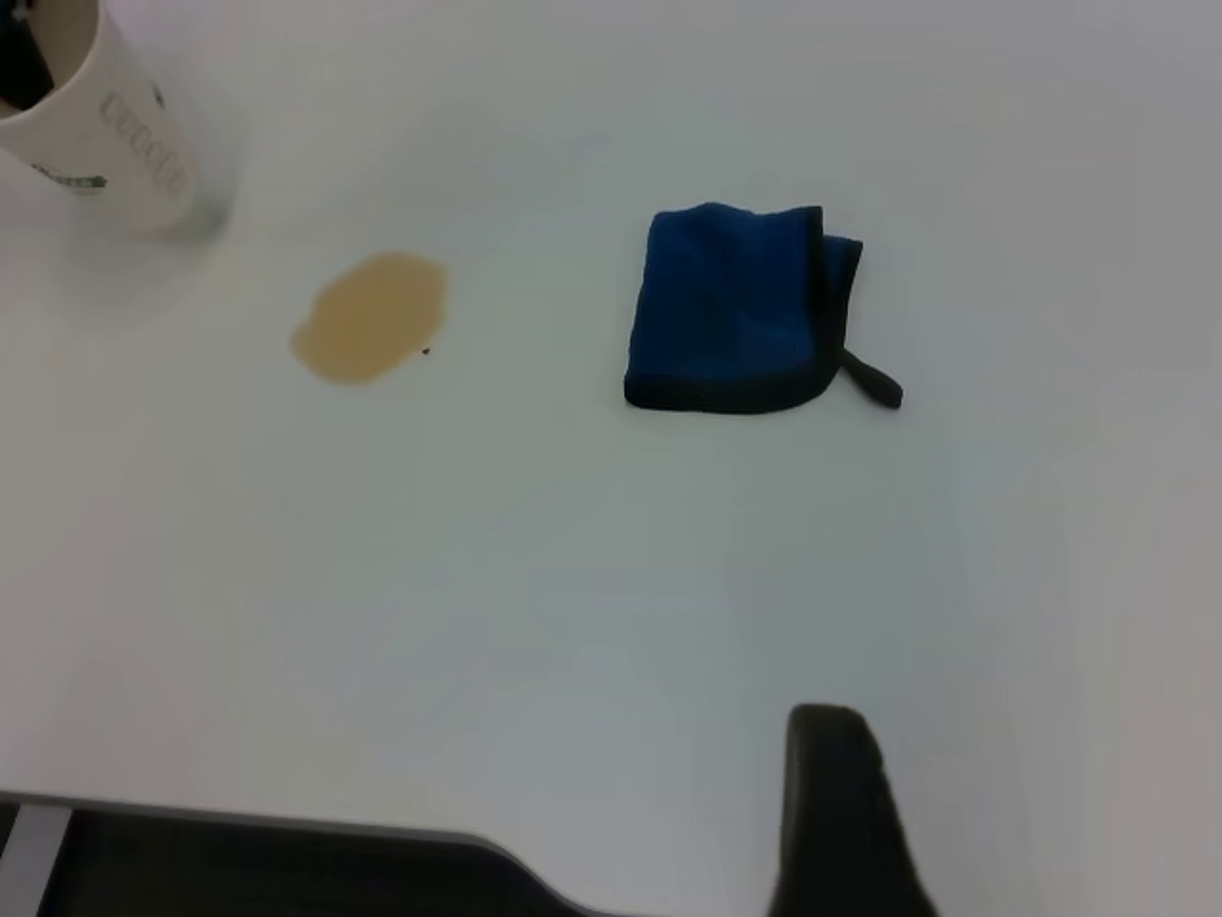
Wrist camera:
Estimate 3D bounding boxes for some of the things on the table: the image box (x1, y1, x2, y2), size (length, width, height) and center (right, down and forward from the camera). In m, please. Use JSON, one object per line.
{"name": "blue cloth", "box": [624, 204, 863, 413], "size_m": [0.121, 0.108, 0.019], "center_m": [0.068, -0.076, 0.597]}

